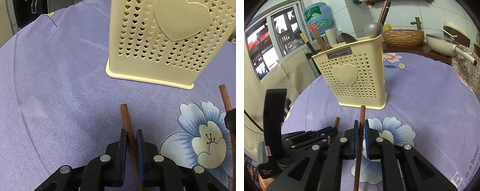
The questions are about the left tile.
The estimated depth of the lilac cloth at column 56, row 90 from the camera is 6.0 in.
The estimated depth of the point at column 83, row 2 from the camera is 13.9 in.
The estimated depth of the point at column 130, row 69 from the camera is 6.4 in.
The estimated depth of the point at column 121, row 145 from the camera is 3.6 in.
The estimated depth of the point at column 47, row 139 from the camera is 4.6 in.
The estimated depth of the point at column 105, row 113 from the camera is 5.6 in.
